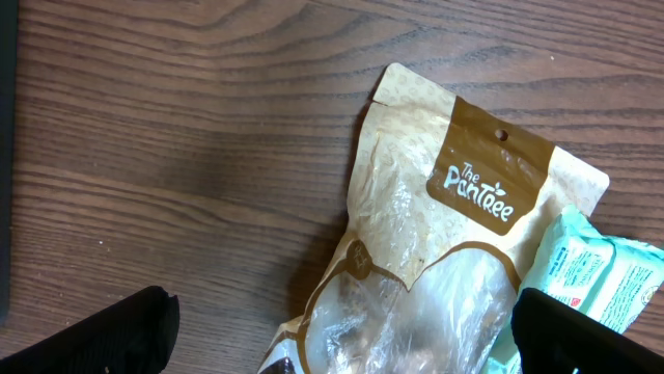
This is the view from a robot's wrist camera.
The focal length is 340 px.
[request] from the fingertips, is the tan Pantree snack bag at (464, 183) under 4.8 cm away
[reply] No
